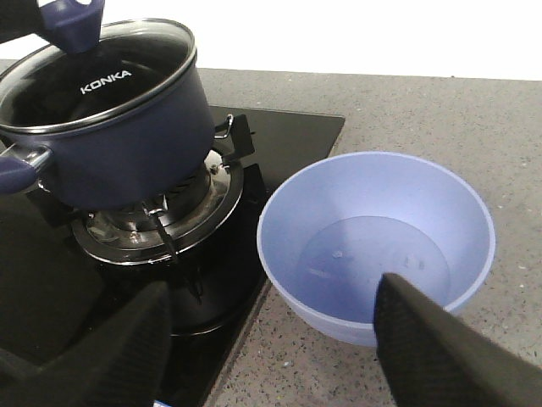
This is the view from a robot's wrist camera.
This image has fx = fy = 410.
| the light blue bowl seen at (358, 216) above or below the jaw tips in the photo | Above. |
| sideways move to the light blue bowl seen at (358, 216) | Right 73mm. |
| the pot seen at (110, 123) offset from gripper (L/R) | Left 106mm. |
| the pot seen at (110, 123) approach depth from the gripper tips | 175mm. |
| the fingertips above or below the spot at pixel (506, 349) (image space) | Above. |
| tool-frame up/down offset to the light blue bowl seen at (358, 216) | Down 68mm. |
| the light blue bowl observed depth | 348mm. |
